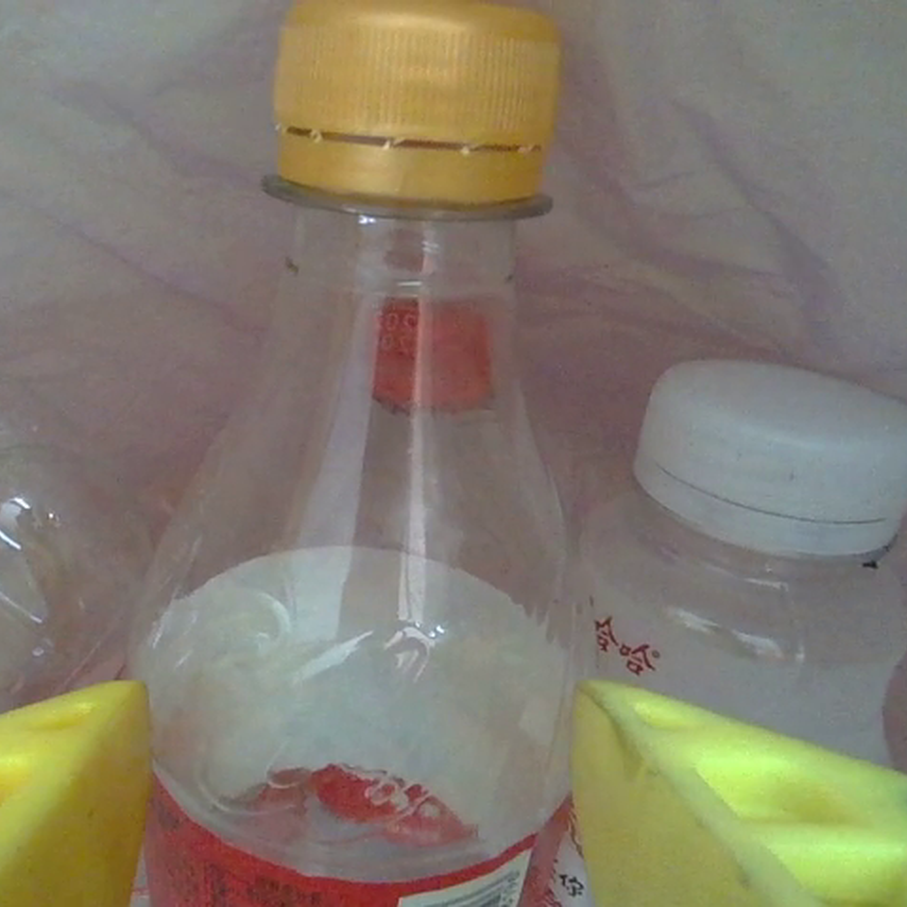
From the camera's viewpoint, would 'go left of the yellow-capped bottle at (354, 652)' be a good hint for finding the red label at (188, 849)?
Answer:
Yes
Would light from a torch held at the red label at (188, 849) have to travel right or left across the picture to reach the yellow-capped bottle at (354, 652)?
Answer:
Right
